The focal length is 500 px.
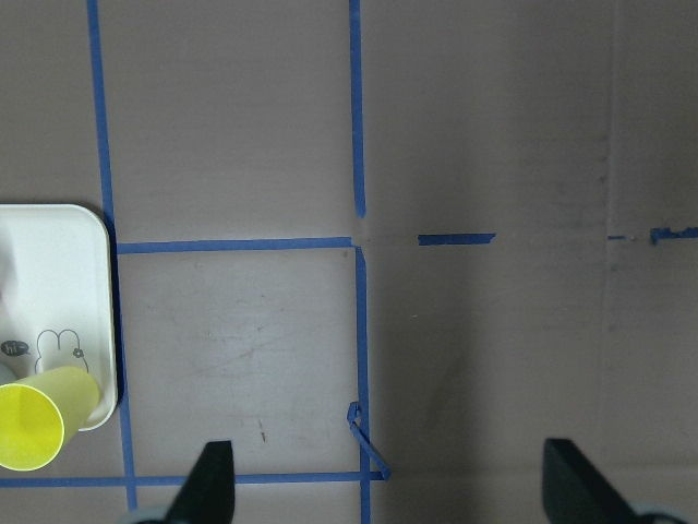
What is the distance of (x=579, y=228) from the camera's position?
484 mm

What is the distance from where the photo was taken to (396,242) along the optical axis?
1.593ft

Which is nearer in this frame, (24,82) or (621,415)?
(24,82)

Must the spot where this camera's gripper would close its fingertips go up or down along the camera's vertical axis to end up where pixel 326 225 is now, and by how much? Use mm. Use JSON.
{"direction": "up", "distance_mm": 93}

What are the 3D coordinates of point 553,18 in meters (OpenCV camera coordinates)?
(0.183, -0.223, 0.460)

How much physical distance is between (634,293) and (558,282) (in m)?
0.075

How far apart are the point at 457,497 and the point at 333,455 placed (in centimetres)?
13.5

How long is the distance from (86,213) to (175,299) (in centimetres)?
11.5

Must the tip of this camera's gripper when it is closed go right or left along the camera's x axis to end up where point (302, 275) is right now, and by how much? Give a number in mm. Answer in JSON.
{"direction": "left", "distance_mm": 61}

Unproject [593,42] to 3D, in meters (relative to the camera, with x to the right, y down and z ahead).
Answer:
(0.221, -0.202, 0.463)

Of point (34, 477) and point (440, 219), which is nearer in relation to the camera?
point (440, 219)

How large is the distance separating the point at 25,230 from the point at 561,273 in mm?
517

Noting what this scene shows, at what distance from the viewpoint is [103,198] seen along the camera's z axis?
481mm

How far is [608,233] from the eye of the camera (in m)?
0.484

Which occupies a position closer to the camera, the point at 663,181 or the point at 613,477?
the point at 663,181

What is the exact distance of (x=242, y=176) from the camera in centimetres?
47.8

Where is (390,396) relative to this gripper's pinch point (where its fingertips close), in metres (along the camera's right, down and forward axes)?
(0.026, 0.077, 0.343)

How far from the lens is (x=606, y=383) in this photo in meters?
0.502

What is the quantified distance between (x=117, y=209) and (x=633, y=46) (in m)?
0.506

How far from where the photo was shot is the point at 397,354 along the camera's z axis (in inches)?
19.63

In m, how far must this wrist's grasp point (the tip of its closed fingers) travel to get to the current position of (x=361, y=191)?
0.343

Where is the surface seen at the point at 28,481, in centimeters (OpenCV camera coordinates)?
(-33.3, 22.6, 51.4)

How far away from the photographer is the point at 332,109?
1.544 ft

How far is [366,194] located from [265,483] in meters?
0.310

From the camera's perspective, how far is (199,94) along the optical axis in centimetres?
47.0
